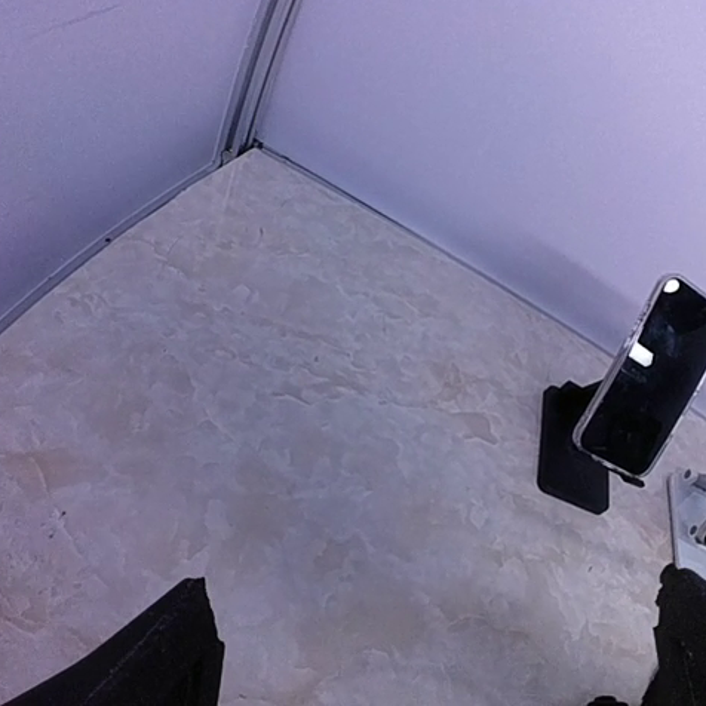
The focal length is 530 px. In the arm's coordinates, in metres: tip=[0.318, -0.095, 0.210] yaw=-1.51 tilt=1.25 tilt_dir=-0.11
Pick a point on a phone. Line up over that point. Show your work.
Phone: pixel (647, 390)
Spot straight below the gripper: (261, 686)
Error right in the image ≈ 0.228 m
Error up in the image ≈ 0.200 m
Image right, in the arm's axes = (cos(yaw), sin(yaw)) = (cos(-1.51), sin(-1.51)) = (0.061, -0.998)
Image up, in the arm's axes = (-sin(yaw), cos(yaw)) = (0.998, 0.061)
Move = error right · image right + error up · image up = 0.228 · (0.061, -0.998) + 0.200 · (0.998, 0.061) = (0.214, -0.215) m
New position = tip + move = (0.318, -0.095) + (0.214, -0.215) = (0.532, -0.310) m
Length of the move = √(0.214² + (-0.215)²) = 0.303 m
Lined up before the move (within 0.02 m)? 0.303 ≥ 0.02, so no
